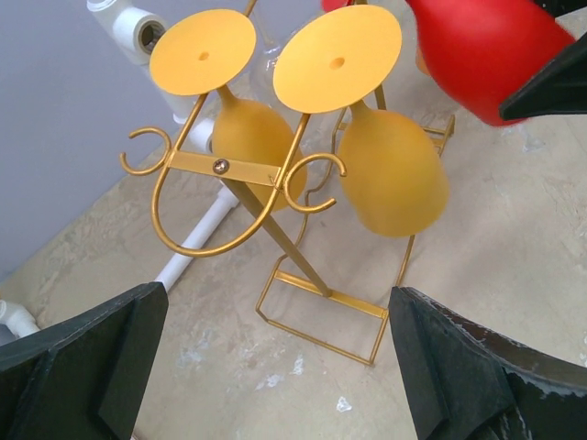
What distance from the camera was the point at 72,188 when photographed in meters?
0.656

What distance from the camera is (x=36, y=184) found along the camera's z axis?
61.3cm

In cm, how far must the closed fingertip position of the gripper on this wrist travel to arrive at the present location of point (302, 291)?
38.7

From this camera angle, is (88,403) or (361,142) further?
(361,142)

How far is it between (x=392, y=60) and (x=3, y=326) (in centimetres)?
72.7

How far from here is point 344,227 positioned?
548 millimetres

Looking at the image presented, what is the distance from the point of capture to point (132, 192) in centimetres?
67.7

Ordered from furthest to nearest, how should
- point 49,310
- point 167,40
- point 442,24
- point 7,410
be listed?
point 49,310 → point 167,40 → point 442,24 → point 7,410

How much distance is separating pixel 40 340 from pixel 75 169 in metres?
0.636

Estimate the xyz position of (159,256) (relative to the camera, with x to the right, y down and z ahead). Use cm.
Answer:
(-20.8, 5.6, 61.0)

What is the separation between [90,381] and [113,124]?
61.9 centimetres

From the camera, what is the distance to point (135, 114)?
643mm

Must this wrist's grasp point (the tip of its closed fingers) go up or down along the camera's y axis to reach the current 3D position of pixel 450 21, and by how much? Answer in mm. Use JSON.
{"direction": "up", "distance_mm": 152}

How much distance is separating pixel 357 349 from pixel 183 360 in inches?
9.26

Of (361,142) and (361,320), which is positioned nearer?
(361,142)

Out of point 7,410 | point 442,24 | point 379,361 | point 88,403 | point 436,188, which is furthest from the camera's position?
point 379,361

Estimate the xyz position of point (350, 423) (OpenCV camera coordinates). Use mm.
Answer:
(66, 234, 450)

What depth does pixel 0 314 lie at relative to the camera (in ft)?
1.935

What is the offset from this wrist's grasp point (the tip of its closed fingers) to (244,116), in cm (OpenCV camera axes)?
(-3.2, -10.8, 16.8)

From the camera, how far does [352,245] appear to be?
1.753 feet

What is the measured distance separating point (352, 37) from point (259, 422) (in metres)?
0.439

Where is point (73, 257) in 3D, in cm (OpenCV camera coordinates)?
(-36.6, 6.2, 65.6)

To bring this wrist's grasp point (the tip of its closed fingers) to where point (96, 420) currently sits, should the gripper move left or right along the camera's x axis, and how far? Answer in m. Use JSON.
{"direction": "left", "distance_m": 0.041}

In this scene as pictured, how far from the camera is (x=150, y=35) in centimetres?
34.3

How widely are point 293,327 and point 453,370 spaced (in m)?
0.441

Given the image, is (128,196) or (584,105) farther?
(128,196)

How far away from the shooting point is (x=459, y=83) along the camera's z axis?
0.274 metres
